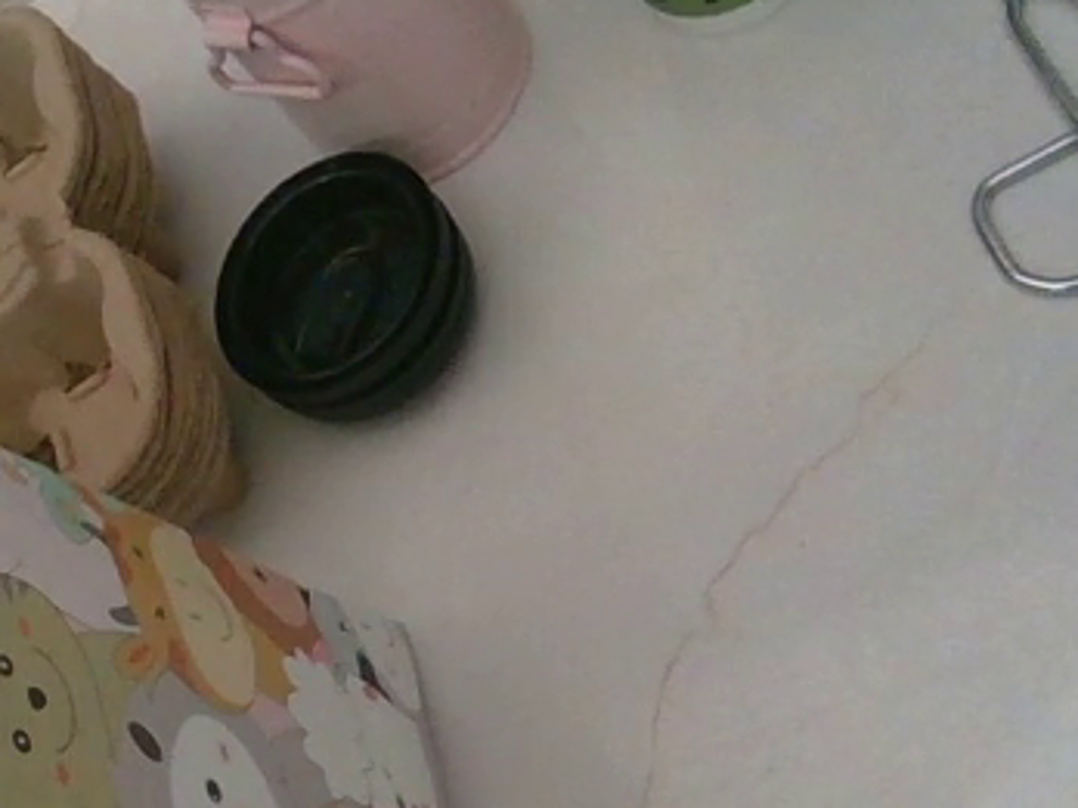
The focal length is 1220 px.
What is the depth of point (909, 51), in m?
0.38
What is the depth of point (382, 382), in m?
0.40
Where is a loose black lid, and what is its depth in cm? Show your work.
Pixel: (345, 286)
Opposite edges: (252, 387), (438, 201)
Size in pixels = sqrt((438 - 252)^2 + (387 - 201)^2) = 263 px
Physical size: about 8.8 cm
Distance = focal length * physical size / size in pixels = 1220 * 8.8 / 263 = 40.8 cm
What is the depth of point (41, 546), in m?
0.24
